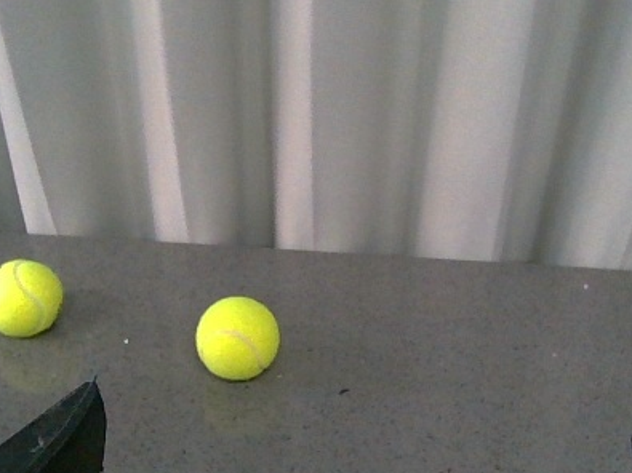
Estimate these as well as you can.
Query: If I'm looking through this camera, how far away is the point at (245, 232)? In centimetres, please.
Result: Roughly 73.4cm.
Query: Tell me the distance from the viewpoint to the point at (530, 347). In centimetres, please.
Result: The depth is 56.6cm.
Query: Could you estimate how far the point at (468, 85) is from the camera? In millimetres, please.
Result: Maybe 613mm.
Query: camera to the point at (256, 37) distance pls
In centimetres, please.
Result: Estimated at 62.2cm.
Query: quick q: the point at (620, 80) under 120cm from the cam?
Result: Yes.
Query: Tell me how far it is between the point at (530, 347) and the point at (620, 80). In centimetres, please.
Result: Somewhere around 26.9cm.
